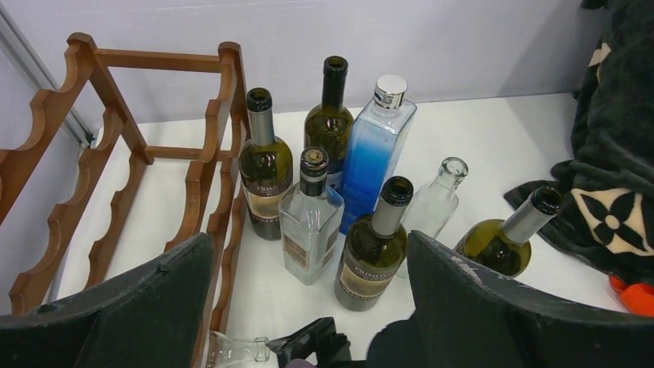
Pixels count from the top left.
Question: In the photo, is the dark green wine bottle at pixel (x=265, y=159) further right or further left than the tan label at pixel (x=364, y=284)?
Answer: left

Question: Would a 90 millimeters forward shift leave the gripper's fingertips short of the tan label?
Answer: Yes.

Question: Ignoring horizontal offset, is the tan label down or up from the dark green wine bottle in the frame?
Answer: down

